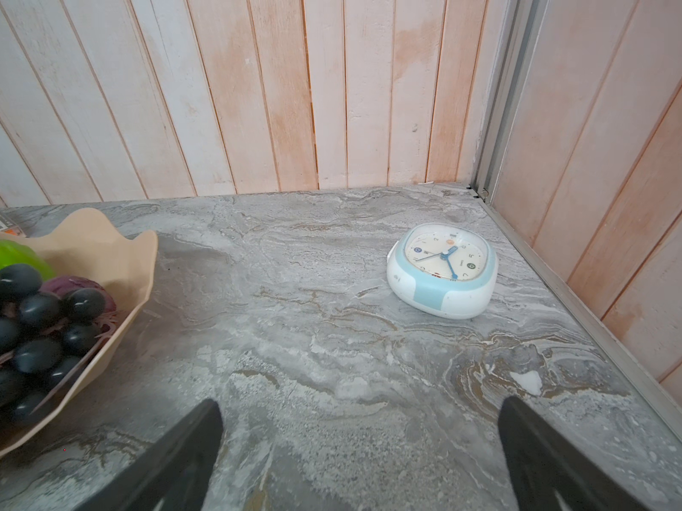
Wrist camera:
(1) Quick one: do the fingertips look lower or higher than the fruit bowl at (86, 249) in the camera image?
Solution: lower
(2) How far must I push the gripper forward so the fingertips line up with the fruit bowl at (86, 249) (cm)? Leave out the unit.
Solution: 18.1
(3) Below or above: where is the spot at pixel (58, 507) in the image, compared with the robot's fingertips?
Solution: below
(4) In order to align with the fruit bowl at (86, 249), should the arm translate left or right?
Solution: left
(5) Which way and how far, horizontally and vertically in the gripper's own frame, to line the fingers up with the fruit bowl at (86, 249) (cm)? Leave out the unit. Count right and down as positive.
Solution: -25.1, 3.3
